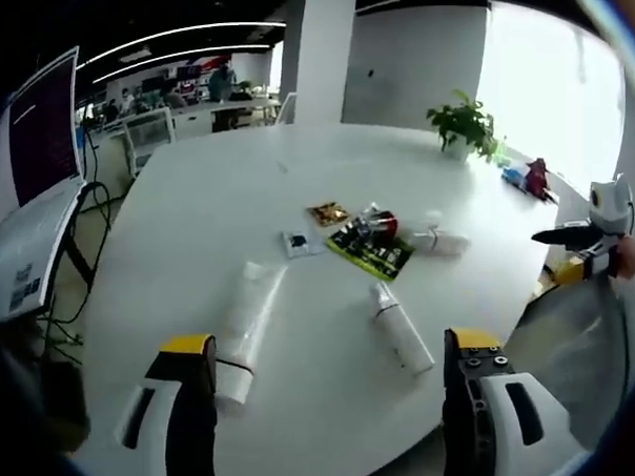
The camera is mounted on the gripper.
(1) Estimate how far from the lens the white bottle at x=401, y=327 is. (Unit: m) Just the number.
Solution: 0.208
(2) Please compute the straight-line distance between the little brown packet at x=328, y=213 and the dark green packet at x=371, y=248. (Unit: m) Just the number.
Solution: 0.112
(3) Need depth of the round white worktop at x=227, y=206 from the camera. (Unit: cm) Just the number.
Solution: 41.3
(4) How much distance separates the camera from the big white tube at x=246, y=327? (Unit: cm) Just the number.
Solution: 20.2
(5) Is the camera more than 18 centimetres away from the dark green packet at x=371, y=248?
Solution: yes
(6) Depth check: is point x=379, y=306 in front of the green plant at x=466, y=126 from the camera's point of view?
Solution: yes
